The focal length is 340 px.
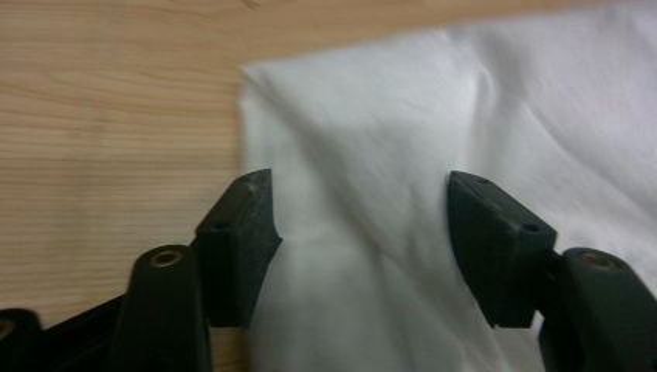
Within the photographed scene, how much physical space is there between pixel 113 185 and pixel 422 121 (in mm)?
118

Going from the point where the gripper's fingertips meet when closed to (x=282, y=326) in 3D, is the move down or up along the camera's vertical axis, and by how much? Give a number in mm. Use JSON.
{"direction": "down", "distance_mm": 29}

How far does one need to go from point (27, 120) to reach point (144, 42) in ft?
0.184

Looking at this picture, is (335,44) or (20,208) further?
(335,44)

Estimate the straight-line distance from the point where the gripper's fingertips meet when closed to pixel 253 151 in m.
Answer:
0.041

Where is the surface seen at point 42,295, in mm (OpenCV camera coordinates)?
(-85, 32, 99)

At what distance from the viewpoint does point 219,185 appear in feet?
0.402

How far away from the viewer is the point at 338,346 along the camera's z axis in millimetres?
88

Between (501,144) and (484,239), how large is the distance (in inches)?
2.93

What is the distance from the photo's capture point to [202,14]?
163 mm

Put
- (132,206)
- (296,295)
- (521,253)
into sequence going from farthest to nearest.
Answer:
1. (132,206)
2. (296,295)
3. (521,253)

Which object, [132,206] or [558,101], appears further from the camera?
[558,101]

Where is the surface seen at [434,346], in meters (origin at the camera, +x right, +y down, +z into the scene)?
(0.028, 0.043, 0.089)

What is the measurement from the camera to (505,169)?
5.23 inches

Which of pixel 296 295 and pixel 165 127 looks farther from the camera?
pixel 165 127

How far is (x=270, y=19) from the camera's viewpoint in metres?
0.167

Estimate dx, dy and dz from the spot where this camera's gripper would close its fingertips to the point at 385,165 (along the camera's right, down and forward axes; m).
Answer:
(0.010, -0.015, 0.004)

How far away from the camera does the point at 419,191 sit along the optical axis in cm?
11.0

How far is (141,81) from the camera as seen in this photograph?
0.140 meters

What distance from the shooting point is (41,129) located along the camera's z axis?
124 mm

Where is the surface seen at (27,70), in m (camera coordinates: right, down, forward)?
(-0.122, -0.047, 0.136)

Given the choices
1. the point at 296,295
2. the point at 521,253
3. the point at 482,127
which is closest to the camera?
the point at 521,253

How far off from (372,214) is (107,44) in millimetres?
139

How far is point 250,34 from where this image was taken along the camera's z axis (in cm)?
16.1

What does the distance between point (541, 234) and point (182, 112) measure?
0.129 m

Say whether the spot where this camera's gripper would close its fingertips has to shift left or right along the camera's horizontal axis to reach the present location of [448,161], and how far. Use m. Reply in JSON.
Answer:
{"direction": "right", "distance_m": 0.035}
